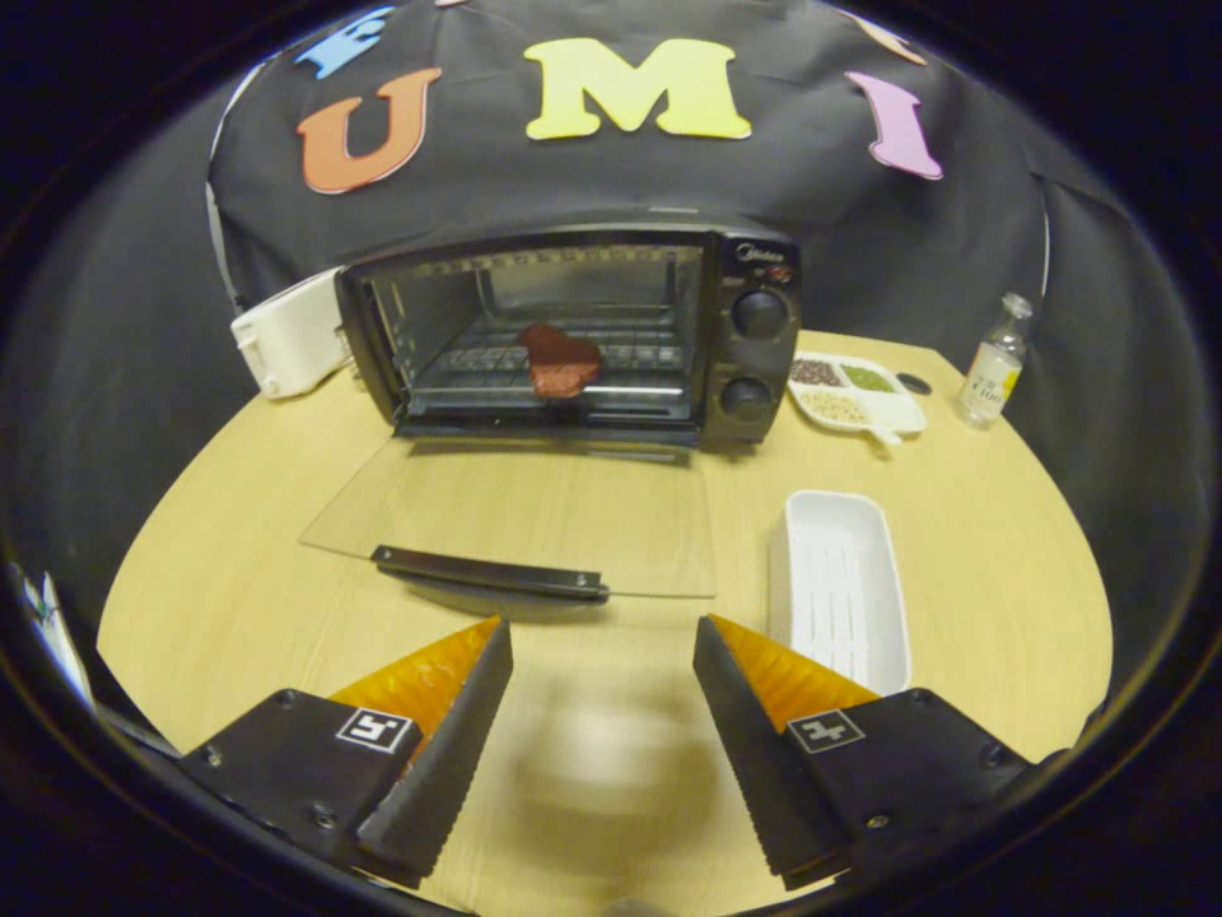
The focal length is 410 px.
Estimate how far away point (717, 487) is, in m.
0.31
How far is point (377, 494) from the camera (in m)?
0.31
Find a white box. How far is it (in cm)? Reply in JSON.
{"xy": [290, 338], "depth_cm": 40.1}
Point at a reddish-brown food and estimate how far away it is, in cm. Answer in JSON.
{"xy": [558, 361], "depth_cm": 32.9}
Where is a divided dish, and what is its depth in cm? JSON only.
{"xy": [856, 392], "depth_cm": 38.0}
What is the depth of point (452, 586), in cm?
20.4
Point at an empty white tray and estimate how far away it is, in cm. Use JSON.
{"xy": [838, 586], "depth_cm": 21.3}
